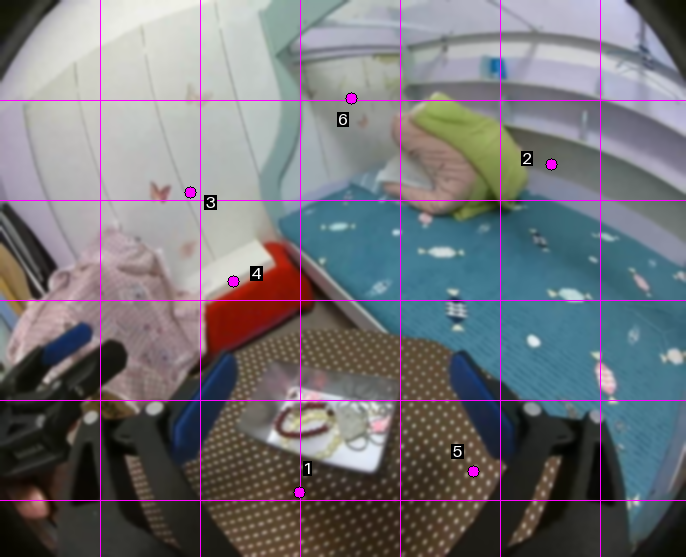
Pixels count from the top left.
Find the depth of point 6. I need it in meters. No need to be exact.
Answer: 1.31 metres
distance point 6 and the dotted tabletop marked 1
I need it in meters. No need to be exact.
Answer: 1.70 metres
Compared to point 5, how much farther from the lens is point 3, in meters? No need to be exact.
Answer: 0.94 metres
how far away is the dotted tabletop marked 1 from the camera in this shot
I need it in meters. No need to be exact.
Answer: 0.21 metres
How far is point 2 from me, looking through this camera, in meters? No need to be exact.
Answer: 0.94 metres
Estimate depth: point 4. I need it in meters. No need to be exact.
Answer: 1.16 metres
